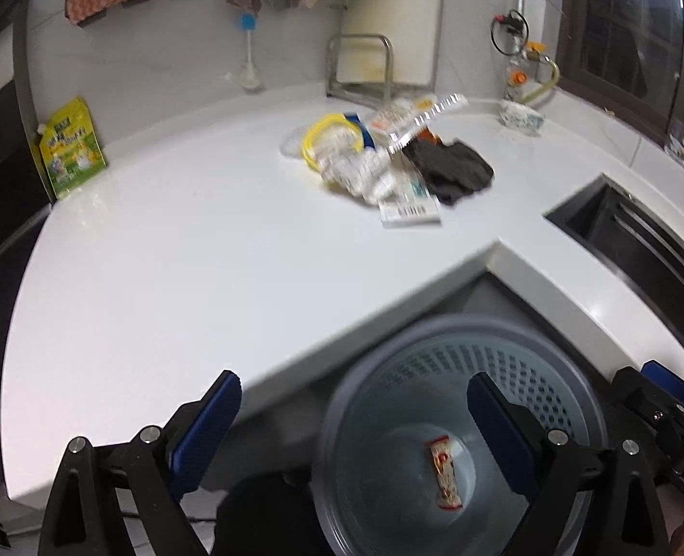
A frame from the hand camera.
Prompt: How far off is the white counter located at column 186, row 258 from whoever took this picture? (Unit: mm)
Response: About 221 mm from the camera.

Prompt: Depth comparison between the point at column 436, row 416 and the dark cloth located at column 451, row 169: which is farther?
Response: The farther one is the point at column 436, row 416.

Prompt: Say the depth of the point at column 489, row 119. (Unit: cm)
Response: Roughly 58.6 cm from the viewpoint.

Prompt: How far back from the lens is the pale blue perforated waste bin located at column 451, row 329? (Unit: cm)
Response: The camera is 25.4 cm from the pale blue perforated waste bin located at column 451, row 329.

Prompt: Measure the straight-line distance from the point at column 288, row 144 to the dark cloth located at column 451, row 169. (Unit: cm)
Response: Roughly 19.4 cm in a straight line.

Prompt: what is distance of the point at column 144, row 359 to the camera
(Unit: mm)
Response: Close to 154 mm.

